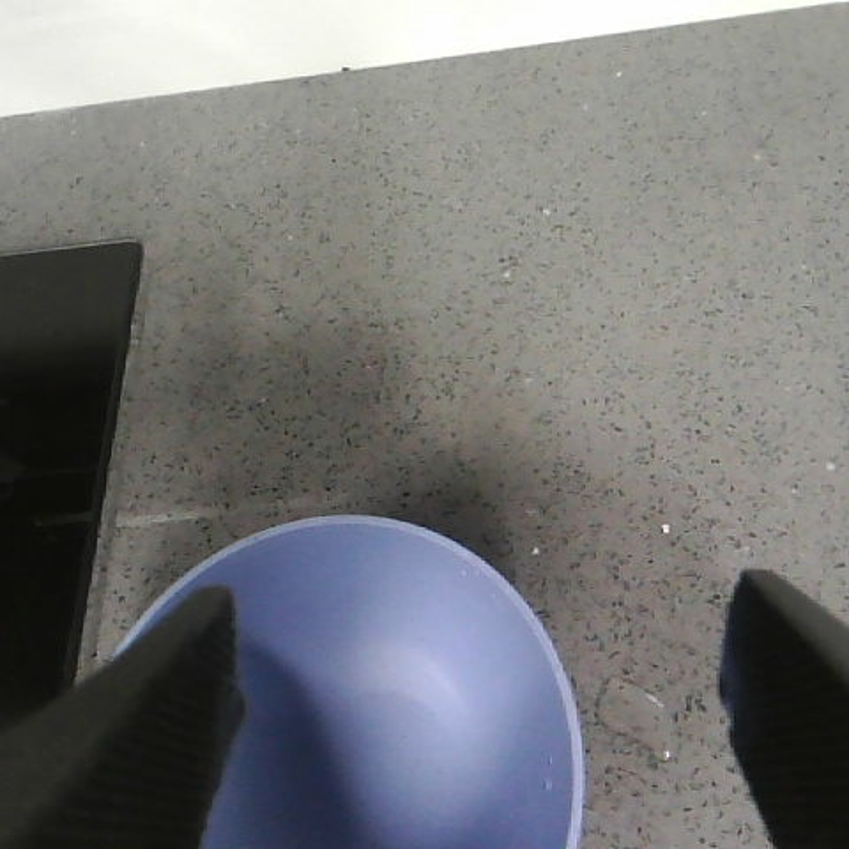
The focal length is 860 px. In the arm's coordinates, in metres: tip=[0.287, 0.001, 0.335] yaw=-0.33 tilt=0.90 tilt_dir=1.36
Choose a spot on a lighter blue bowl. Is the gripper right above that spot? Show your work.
Lighter blue bowl: at (413, 724)
Going straight down, the gripper lands at: (568, 780)
Error right in the image ≈ -0.058 m
Error up in the image ≈ 0.029 m
Image right, in the arm's axes = (cos(yaw), sin(yaw)) = (cos(-0.33), sin(-0.33)) = (0.946, -0.324)
Image up, in the arm's axes = (-sin(yaw), cos(yaw)) = (0.324, 0.946)
Move = error right × image right + error up × image up = -0.058 × (0.946, -0.324) + 0.029 × (0.324, 0.946) = (-0.045, 0.046) m
Target = tip + move = (0.287, 0.001) + (-0.045, 0.046) = (0.242, 0.047) m
Distance to move = √((-0.045)² + 0.046²) = 0.064 m
Lined up (within 0.02 m)? 0.064 ≥ 0.02, so no
